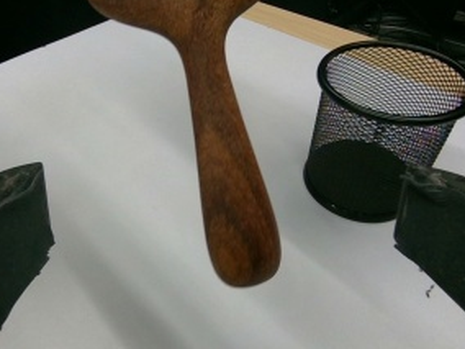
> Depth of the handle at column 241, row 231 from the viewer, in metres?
0.139 metres.
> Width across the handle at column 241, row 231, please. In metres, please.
0.022 metres.
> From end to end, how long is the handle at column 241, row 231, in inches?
3.9 inches.
